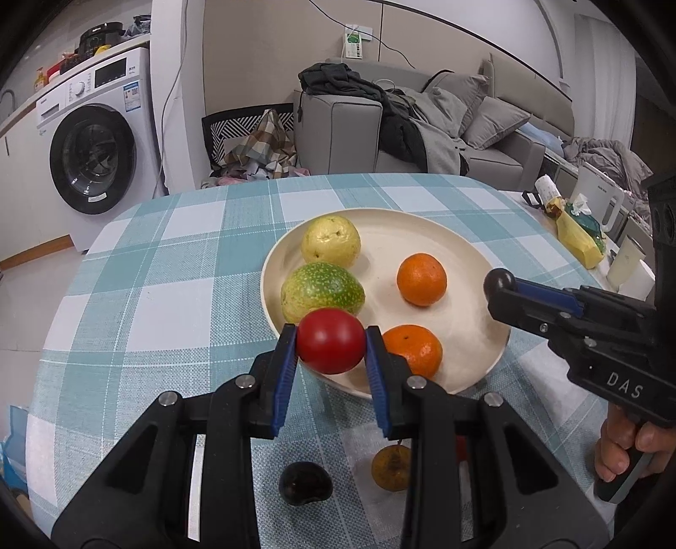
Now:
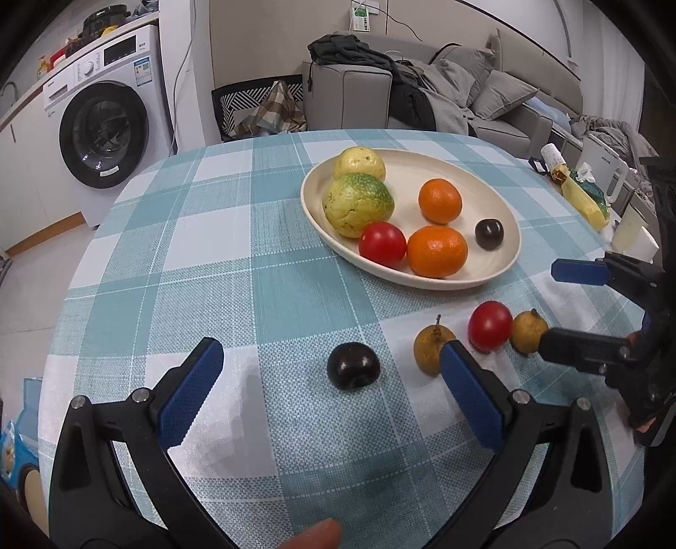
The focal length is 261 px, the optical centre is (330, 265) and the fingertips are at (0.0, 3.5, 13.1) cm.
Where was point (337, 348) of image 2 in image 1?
[289, 466]
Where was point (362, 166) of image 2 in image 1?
[331, 244]
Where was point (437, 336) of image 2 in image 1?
[394, 464]
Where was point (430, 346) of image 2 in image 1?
[386, 471]
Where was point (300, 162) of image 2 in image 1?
[273, 221]
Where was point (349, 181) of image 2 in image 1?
[307, 278]
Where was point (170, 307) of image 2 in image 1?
[133, 394]
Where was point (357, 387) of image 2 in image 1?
[310, 502]
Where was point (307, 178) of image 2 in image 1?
[272, 252]
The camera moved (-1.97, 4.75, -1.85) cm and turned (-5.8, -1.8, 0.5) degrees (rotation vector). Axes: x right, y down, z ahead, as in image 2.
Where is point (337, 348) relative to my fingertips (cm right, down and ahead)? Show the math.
In image 1: (289, 466)
Lens distortion: too large to triangulate
Depth by eye ~ 12.3 cm
Right of the camera = (x - centre x) * depth / focal length = (337 - 330) * 12.3 / 261 = 0.3 cm
Down from the camera = (y - centre y) * depth / focal length = (348 - 265) * 12.3 / 261 = 3.9 cm
From the fingertips = (right, down, depth) - fingertips = (0.3, 3.9, 12.3) - (0.0, 3.5, 13.1) = (0.3, 0.4, -0.8) cm
Between the fingers? yes
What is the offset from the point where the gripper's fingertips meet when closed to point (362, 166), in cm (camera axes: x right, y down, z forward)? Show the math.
In image 1: (331, 244)
Lens distortion: too large to triangulate
Depth by eye ~ 20.3 cm
Right of the camera ~ 2.6 cm
Down from the camera ~ -8.2 cm
From the fingertips = (right, down, depth) - fingertips = (2.6, -8.2, 20.3) - (0.0, 3.5, 13.1) = (2.6, -11.7, 7.2) cm
Between the fingers? no
